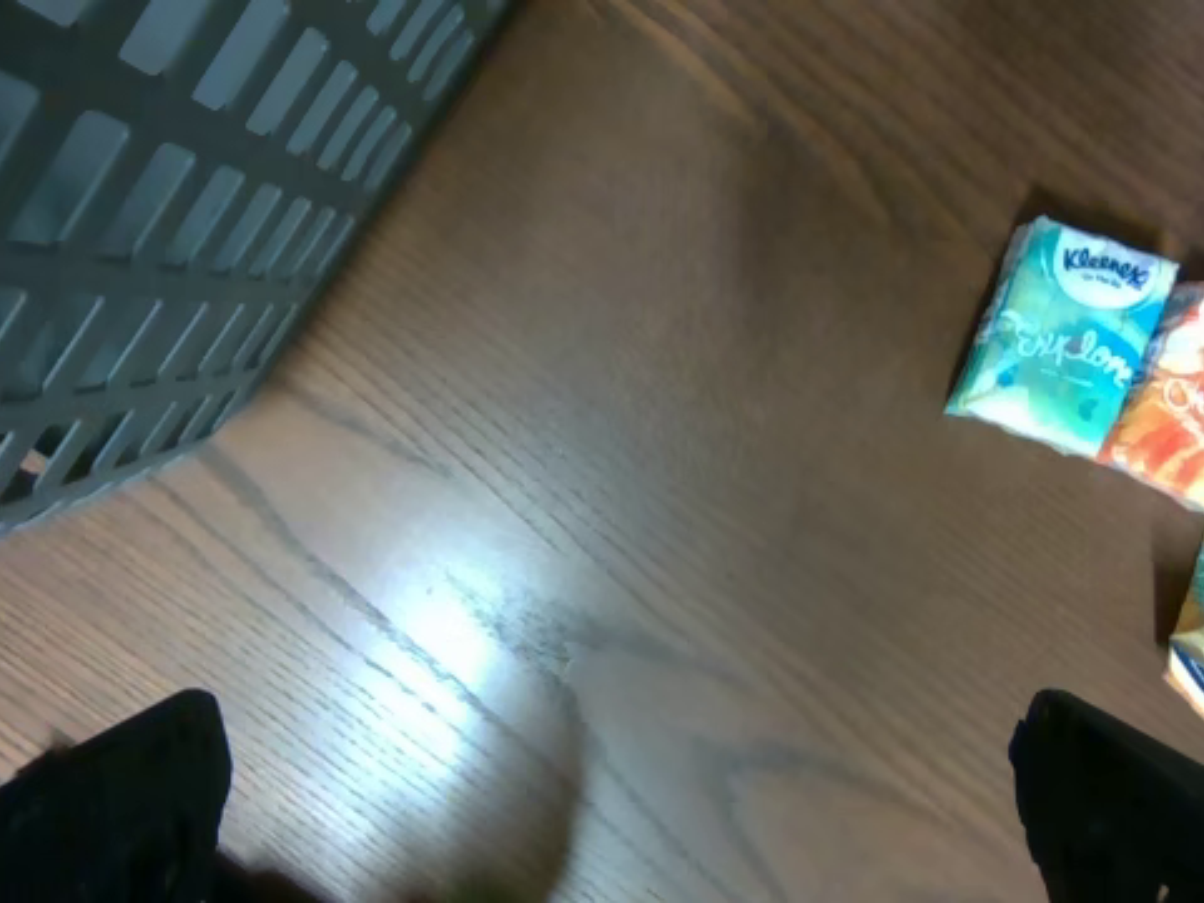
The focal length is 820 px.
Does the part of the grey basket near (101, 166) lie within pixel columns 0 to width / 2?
Yes.

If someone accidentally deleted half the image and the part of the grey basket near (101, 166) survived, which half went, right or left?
Right.

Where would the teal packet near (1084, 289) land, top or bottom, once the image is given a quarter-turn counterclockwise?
Top.

